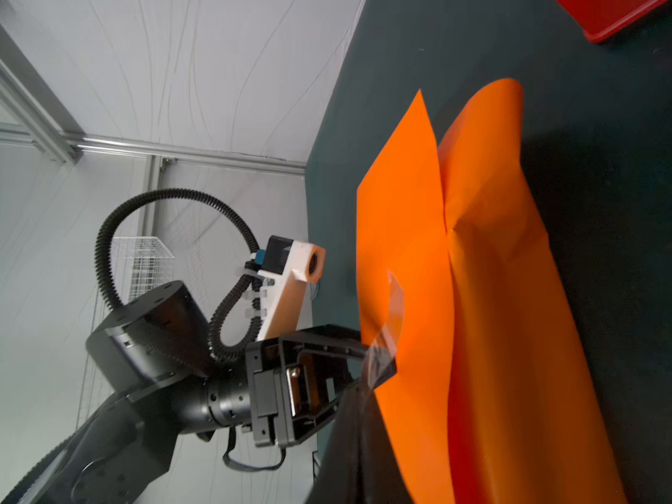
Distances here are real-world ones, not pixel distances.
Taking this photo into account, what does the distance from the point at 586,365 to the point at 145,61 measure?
73.8cm

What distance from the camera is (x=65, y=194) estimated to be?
70.6cm

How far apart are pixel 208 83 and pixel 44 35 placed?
0.783ft

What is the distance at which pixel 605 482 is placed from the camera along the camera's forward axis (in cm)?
11.8

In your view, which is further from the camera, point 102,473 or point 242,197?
point 242,197

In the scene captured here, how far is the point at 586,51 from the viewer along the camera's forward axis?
140 mm

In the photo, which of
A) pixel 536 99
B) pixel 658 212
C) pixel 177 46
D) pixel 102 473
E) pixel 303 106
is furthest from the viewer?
pixel 303 106

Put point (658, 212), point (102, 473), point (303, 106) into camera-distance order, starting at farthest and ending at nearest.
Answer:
point (303, 106) > point (102, 473) > point (658, 212)

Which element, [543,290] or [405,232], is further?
[405,232]

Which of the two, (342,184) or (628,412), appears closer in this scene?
(628,412)

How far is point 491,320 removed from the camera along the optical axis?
0.123 meters

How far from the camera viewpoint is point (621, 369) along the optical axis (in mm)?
128

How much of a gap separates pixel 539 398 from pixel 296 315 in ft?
0.645

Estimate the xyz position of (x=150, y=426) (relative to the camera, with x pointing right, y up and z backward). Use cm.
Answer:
(-14.2, -12.6, -23.5)

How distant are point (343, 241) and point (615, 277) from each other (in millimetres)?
412

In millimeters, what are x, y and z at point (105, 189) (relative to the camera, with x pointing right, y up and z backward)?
(-555, 144, -729)

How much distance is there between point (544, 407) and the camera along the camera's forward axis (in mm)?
120

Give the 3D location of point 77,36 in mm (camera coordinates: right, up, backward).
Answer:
(-428, 338, -497)

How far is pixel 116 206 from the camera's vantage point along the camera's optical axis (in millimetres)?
727

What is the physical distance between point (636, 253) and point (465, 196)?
0.082 meters

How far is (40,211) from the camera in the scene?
68.6 cm

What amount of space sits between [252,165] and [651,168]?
84.4cm

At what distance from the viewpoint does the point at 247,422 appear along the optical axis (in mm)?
246
